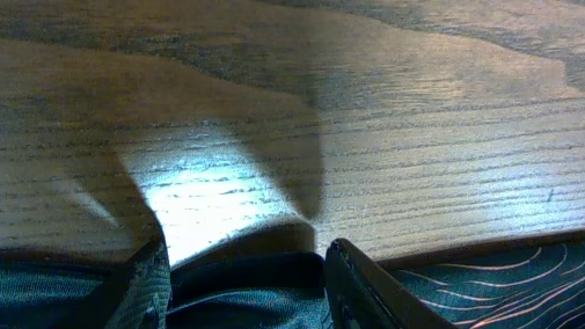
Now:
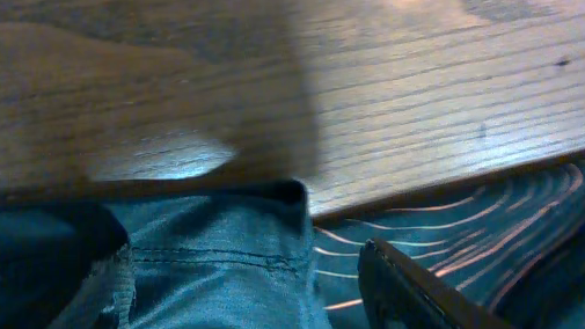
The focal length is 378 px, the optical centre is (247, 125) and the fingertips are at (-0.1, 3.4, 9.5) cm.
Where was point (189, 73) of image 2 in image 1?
[297, 119]
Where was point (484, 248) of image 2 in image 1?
[526, 305]
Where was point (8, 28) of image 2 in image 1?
[139, 61]
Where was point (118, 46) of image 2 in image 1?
[237, 87]
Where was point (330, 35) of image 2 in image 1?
[436, 94]
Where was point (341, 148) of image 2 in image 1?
[417, 200]
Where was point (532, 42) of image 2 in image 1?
out of view
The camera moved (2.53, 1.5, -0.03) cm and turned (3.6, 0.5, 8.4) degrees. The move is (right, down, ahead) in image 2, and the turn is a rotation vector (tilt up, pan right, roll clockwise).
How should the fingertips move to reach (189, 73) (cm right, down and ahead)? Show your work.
Match in image 1: (297, 119)
Lens distortion: small
Corrected for the turn = (297, 119) rotated by (-3.6, -0.5, -8.4) degrees = (294, 136)
Shift in x = 294 - 189 = 105 px
Pixels from centre = 294 - 247 = 47 px
Depth = (focal length · move right - pixels from centre · move ahead) / shift = (378 · 2.53 - 47 · (-0.03)) / 105 = (956.34 - (-1.41)) / 105 = 957.75 / 105 = 9.1 cm
Right of the camera = (x - centre x) · depth / focal length = (189 - 247) · 9.1 / 378 = -1.4 cm
Down from the camera = (y - centre y) · depth / focal length = (73 - 125) · 9.1 / 378 = -1.3 cm
Offset = (right, down, depth) - fingertips = (-1.4, -1.3, 9.1) - (-0.1, 3.4, 9.5) = (-1.3, -4.7, -0.4) cm
Would the fingertips close on that exact spot? no
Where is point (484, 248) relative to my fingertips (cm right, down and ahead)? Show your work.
Match in image 1: (526, 305)
Lens distortion: small
Corrected for the turn = (526, 305) rotated by (-3.6, -0.5, -8.4) degrees = (554, 290)
Shift in x = 554 - 484 = 70 px
Pixels from centre = 554 - 247 = 307 px
Depth = (focal length · move right - pixels from centre · move ahead) / shift = (378 · 2.53 - 307 · (-0.03)) / 70 = (956.34 - (-9.21)) / 70 = 965.55 / 70 = 13.8 cm
Right of the camera = (x - centre x) · depth / focal length = (484 - 247) · 13.8 / 378 = 8.7 cm
Down from the camera = (y - centre y) · depth / focal length = (248 - 125) · 13.8 / 378 = 4.5 cm
Offset = (right, down, depth) - fingertips = (8.7, 4.5, 13.8) - (-0.1, 3.4, 9.5) = (8.8, 1.1, 4.3) cm
Would the fingertips close on that exact spot? no
